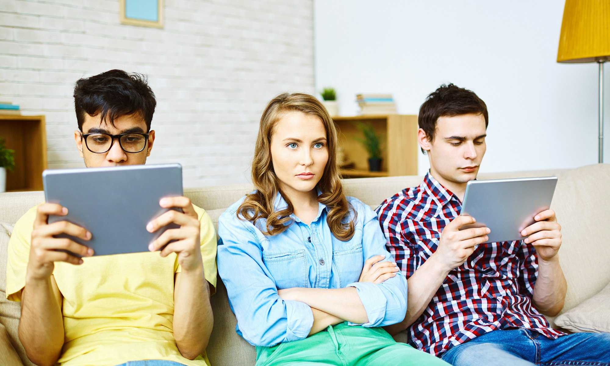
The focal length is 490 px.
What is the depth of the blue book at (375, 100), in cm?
366.8
